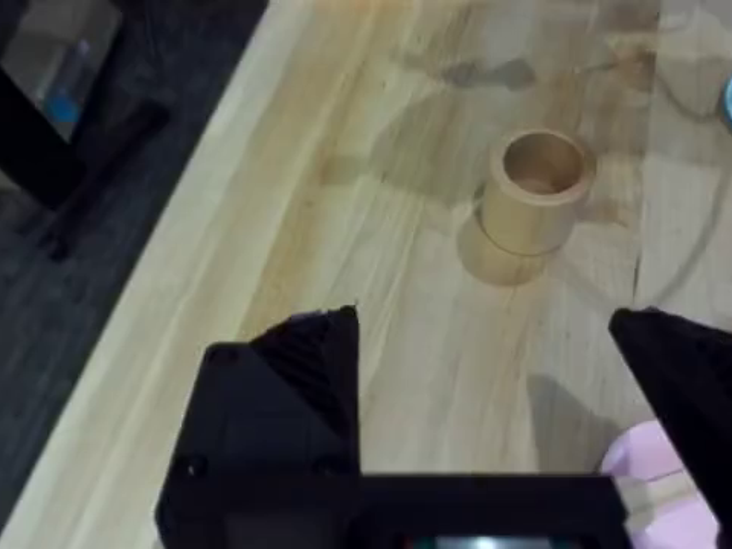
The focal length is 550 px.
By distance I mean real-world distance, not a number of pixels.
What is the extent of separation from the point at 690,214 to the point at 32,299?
4.793 feet

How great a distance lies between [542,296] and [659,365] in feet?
0.613

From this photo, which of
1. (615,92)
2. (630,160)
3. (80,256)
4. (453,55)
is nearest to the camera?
(630,160)

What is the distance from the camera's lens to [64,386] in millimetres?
1273

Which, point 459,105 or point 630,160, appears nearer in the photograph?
point 630,160

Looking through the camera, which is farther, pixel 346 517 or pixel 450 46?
pixel 450 46

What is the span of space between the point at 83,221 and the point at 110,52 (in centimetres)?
61.0

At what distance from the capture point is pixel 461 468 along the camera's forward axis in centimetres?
30.0

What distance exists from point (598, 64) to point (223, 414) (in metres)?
0.408

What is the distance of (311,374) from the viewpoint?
5.28 inches

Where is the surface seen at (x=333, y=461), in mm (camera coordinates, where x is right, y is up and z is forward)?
(-6, -35, 105)

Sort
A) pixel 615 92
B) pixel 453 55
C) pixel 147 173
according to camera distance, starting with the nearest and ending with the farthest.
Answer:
pixel 615 92 < pixel 453 55 < pixel 147 173

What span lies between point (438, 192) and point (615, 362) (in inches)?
6.06

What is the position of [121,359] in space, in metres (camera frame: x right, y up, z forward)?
(-0.154, -0.053, 0.346)

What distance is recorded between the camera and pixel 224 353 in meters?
0.140

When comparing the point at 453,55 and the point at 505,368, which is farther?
the point at 453,55

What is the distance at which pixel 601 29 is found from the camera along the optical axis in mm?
434

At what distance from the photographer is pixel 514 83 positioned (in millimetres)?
418

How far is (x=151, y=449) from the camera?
0.319 m

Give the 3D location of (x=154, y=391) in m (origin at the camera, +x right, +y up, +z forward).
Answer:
(-0.128, -0.071, 0.335)

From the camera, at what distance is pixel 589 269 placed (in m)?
0.345

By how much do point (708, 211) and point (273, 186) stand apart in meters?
0.287

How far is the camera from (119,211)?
1470 millimetres
